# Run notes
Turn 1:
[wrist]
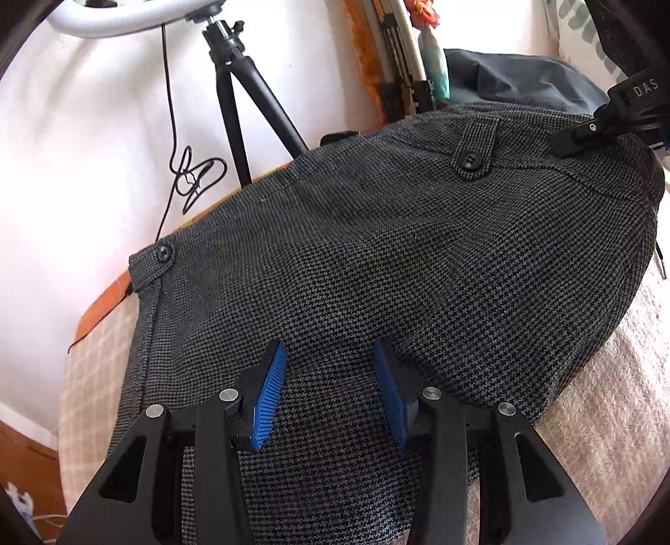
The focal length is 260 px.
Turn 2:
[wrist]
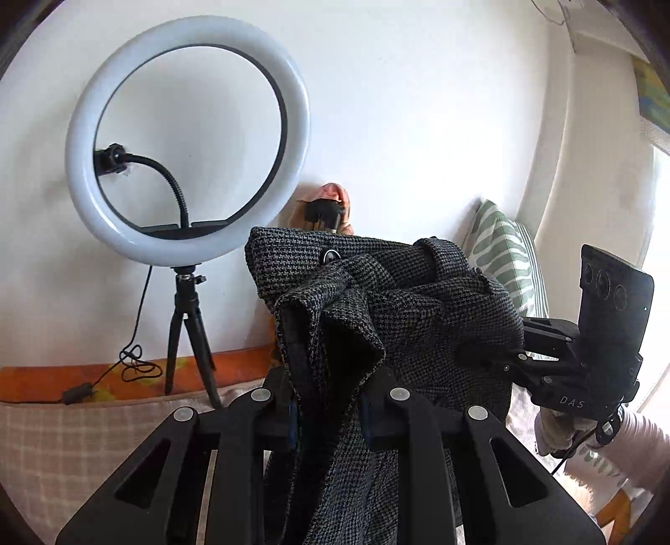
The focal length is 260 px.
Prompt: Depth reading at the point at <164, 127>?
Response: From where the picture was taken, the point at <164, 127> is about 18.3 centimetres away.

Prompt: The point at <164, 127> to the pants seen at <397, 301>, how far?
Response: The distance from the point at <164, 127> to the pants seen at <397, 301> is 26.2 centimetres.

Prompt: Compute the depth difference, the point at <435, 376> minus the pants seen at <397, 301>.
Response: The depth gap between the pants seen at <397, 301> and the farther point at <435, 376> is 3.4 centimetres.

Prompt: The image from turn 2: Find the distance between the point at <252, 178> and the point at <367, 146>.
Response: As the crow flies, the point at <252, 178> to the point at <367, 146> is 17.5 centimetres.

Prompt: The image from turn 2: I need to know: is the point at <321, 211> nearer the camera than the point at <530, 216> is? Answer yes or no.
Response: yes

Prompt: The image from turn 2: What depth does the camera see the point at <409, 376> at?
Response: The distance from the camera to the point at <409, 376> is 14.1 centimetres.

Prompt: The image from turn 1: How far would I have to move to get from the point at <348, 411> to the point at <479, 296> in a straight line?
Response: Between the point at <348, 411> and the point at <479, 296>, the distance is 7.7 centimetres.

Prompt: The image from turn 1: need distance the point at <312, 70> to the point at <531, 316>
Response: The actual distance between the point at <312, 70> and the point at <531, 316> is close to 31.9 centimetres.

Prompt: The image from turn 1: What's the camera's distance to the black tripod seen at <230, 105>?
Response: The camera is separated from the black tripod seen at <230, 105> by 17.7 centimetres.

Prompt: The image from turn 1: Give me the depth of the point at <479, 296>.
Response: The distance between the lens and the point at <479, 296> is 9.7 centimetres.

